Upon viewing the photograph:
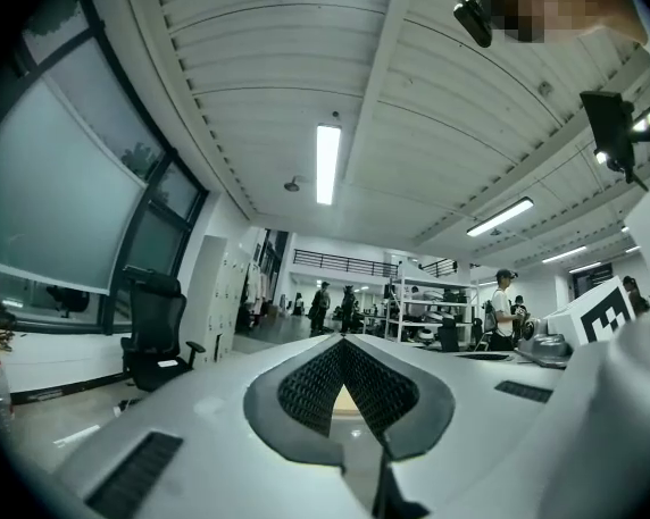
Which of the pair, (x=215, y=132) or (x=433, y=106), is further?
(x=215, y=132)

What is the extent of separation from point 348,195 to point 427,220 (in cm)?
156.8

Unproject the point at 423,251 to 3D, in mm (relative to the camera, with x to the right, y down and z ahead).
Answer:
(2231, -168, 3545)

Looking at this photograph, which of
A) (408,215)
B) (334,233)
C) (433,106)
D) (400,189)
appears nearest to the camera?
(433,106)

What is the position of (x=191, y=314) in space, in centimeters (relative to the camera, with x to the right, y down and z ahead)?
(-173.5, 71.5, 191.7)

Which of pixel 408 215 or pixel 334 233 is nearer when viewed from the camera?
pixel 408 215

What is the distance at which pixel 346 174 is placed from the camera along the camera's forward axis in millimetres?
1859

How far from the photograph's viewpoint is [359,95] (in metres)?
1.052

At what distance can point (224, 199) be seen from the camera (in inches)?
97.09

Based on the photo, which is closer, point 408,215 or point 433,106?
point 433,106

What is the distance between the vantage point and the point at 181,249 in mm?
2070

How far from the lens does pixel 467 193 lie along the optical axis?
1.798 metres

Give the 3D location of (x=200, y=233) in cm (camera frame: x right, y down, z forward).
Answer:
(-177.4, -35.3, 217.6)

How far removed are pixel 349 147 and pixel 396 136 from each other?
501 millimetres

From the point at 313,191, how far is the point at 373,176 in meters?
0.958

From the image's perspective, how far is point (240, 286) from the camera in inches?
108.43

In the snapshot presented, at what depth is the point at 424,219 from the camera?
8.778 feet

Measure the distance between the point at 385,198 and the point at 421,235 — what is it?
1482 millimetres

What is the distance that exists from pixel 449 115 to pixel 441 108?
4.05 inches

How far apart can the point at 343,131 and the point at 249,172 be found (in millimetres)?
1520

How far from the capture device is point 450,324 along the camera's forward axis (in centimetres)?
225.8

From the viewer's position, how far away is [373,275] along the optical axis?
5.453 m

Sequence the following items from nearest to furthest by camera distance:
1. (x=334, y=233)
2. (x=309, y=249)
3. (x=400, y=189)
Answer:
1. (x=400, y=189)
2. (x=334, y=233)
3. (x=309, y=249)
